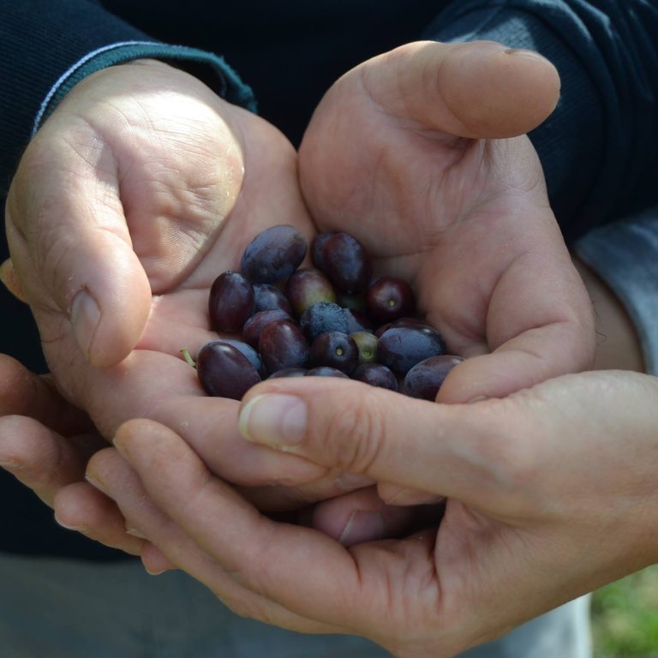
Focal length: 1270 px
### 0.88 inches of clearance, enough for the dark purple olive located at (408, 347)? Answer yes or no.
Yes.

